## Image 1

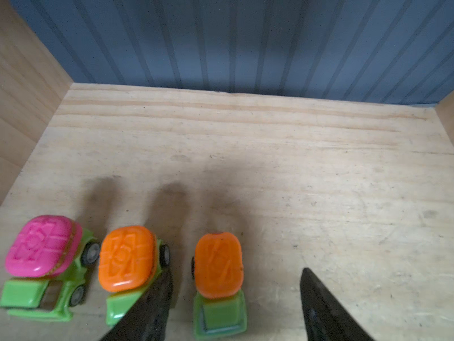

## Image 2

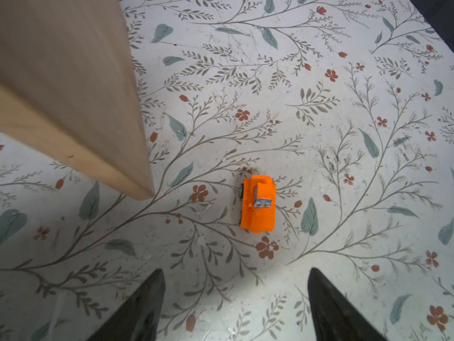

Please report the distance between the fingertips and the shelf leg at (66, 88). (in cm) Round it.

about 10 cm

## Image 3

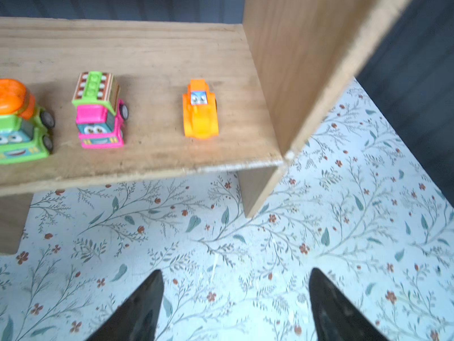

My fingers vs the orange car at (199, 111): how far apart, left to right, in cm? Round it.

3 cm left

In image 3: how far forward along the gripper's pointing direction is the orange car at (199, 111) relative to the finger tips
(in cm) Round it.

about 10 cm

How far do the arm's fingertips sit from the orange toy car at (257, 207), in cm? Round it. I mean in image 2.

about 6 cm

